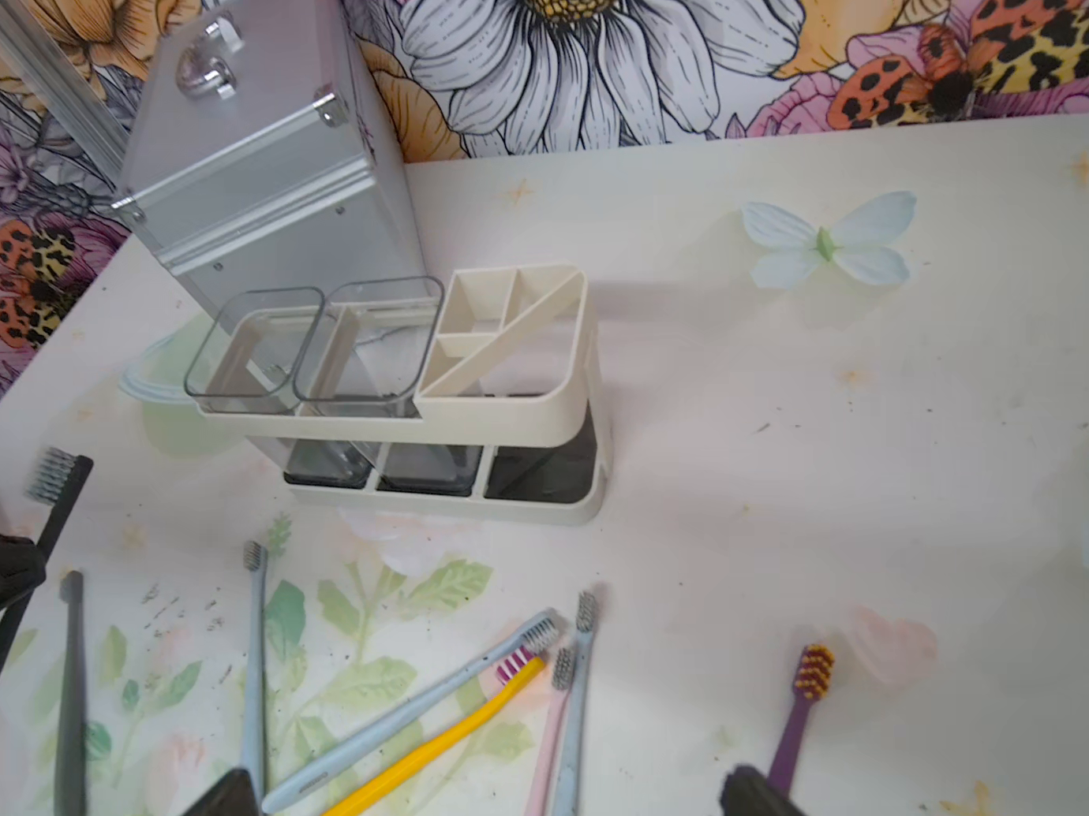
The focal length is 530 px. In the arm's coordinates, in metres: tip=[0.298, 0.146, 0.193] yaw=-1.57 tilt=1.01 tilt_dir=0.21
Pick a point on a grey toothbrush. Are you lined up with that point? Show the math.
Grey toothbrush: pixel (72, 697)
Spot straight below the gripper: (610, 803)
Offset right in the picture ≈ -0.361 m
Offset up in the picture ≈ 0.055 m
Picture right, in the arm's axes = (cos(yaw), sin(yaw)) = (cos(-1.57), sin(-1.57)) = (0.001, -1.000)
Picture up, in the arm's axes = (-sin(yaw), cos(yaw)) = (1.000, 0.001)
Move = offset right × picture right + offset up × picture up = -0.361 × (0.001, -1.000) + 0.055 × (1.000, 0.001) = (0.055, 0.361) m
New position = tip + move = (0.298, 0.146) + (0.055, 0.361) = (0.353, 0.507) m
Length of the move = √(0.055² + 0.361²) = 0.365 m
Lined up (within 0.02 m)? 0.365 ≥ 0.02, so no
